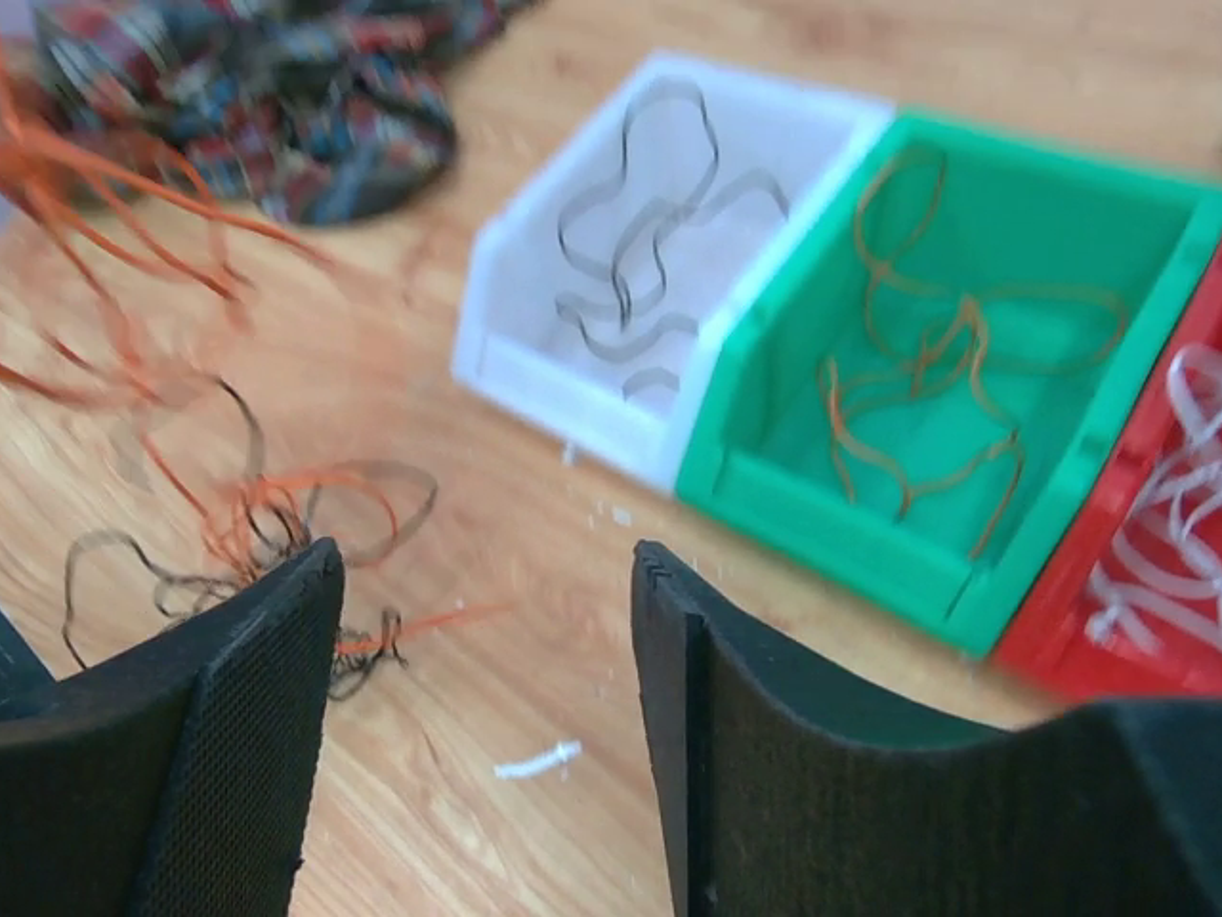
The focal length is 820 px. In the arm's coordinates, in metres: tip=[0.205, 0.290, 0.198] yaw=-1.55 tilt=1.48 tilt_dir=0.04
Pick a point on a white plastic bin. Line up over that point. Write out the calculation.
White plastic bin: at (795, 128)
Spot straight below the gripper: (614, 792)
Error right in the picture ≈ 0.105 m
Error up in the picture ≈ 0.256 m
Picture right, in the arm's axes = (cos(yaw), sin(yaw)) = (cos(-1.55), sin(-1.55)) = (0.021, -1.000)
Picture up, in the arm's axes = (-sin(yaw), cos(yaw)) = (1.000, 0.021)
Move = error right * picture right + error up * picture up = 0.105 * (0.021, -1.000) + 0.256 * (1.000, 0.021) = (0.258, -0.100) m
Goal = tip + move = (0.205, 0.290) + (0.258, -0.100) = (0.463, 0.190) m
Length of the move = sqrt(0.258^2 + (-0.100)^2) = 0.277 m
Lined up before the move (within 0.02 m)? 0.277 >= 0.02, so no
